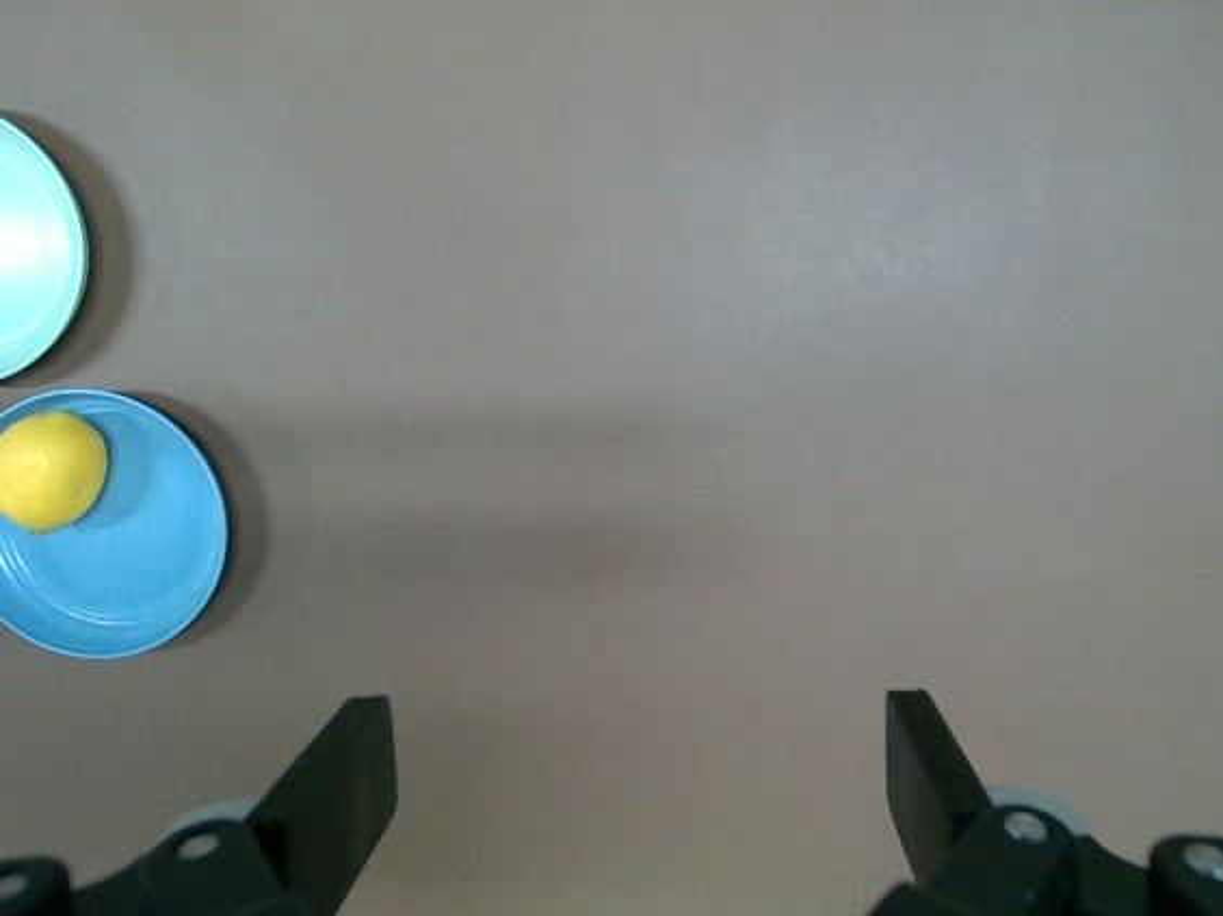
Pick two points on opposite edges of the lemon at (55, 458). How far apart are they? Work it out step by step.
True size ≈ 8.1 cm
Opposite edges: (55, 412), (55, 529)
Apparent size = 529 − 412 = 117 px
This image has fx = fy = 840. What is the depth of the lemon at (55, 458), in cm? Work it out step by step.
Distance = focal length × true size ÷ apparent size = 840 × 8.1 ÷ 117 = 58.2 cm
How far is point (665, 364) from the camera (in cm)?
59.8
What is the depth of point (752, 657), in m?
0.62
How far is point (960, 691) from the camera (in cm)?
61.8
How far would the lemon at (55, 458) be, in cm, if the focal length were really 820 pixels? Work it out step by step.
Distance = focal length × true size ÷ apparent size = 820 × 8.1 ÷ 117 = 56.8 cm
